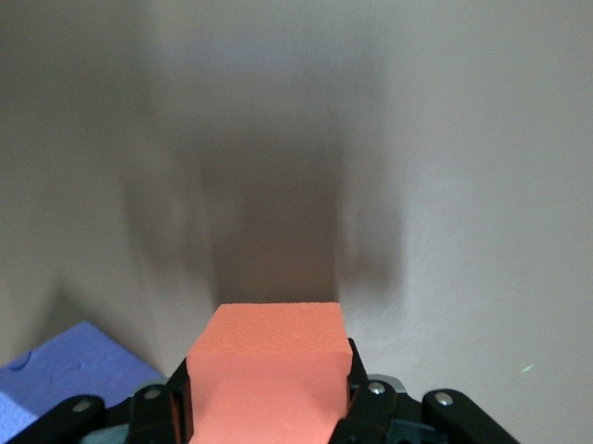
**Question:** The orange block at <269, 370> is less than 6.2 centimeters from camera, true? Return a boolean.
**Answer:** false

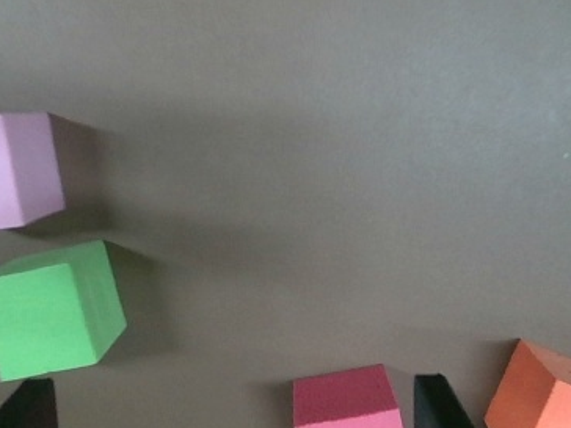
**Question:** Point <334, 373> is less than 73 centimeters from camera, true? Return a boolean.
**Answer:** true

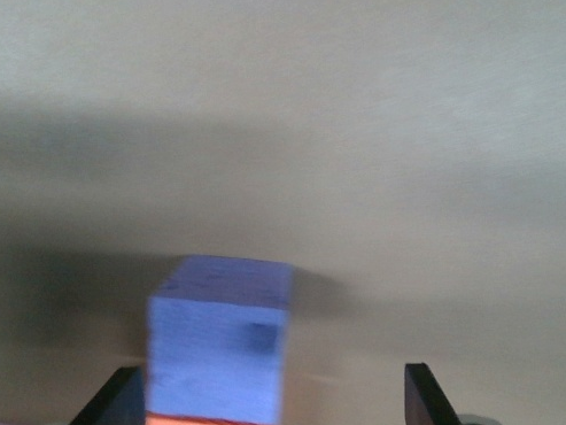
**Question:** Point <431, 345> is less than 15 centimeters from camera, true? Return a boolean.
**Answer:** false

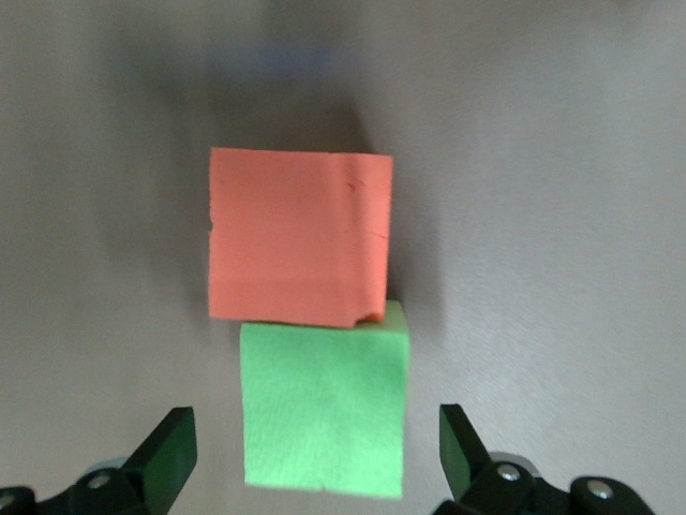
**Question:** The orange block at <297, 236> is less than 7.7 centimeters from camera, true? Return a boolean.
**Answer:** false

